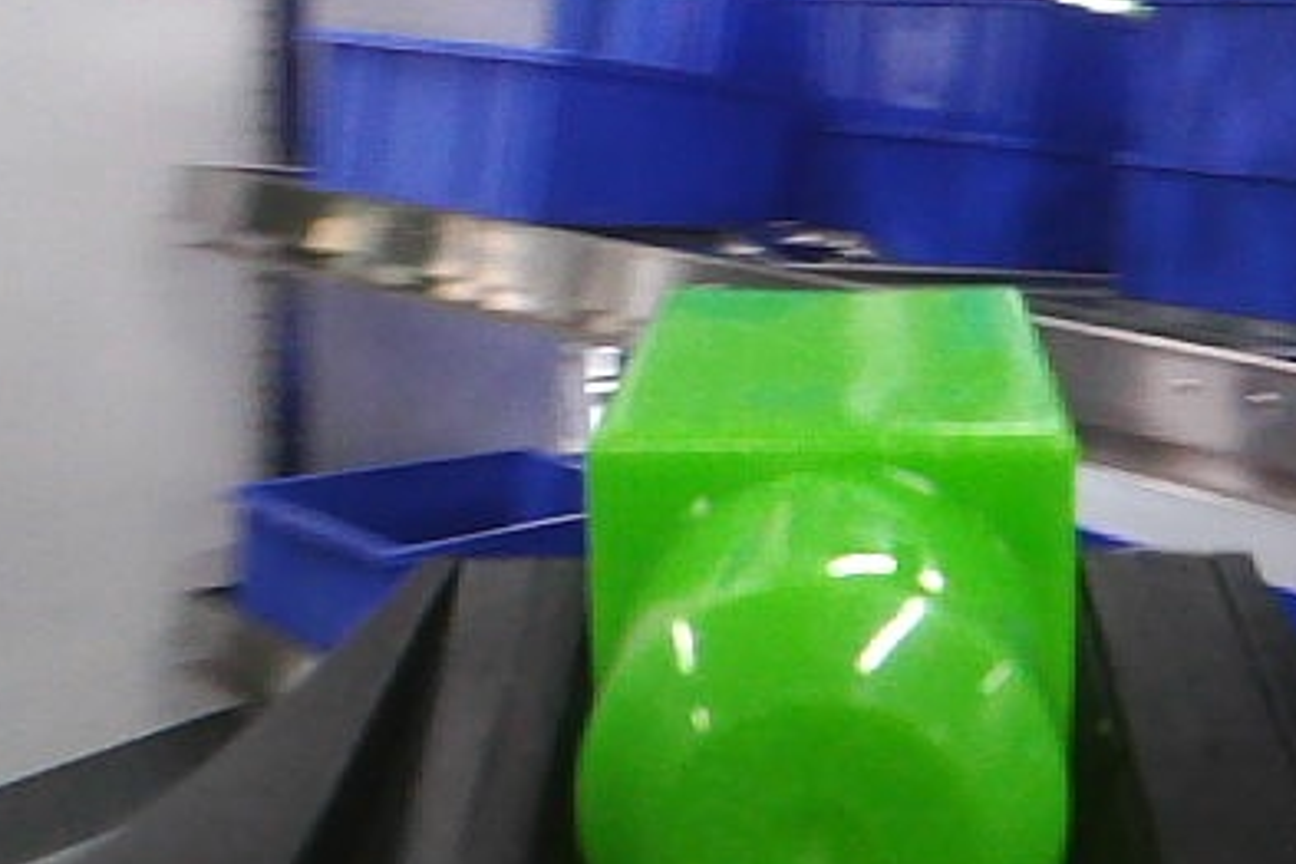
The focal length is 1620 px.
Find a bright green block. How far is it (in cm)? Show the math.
Position in the image: (829, 634)
Edge pixels: (591, 674), (1073, 674)
Span in pixels = 1073 − 591 = 482 px
True span ≈ 2.8 cm
Depth = focal length × true span / span in pixels = 1620 × 2.8 / 482 = 9.4 cm
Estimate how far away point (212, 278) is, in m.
2.113
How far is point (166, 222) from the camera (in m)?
2.056
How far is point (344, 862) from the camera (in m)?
0.085
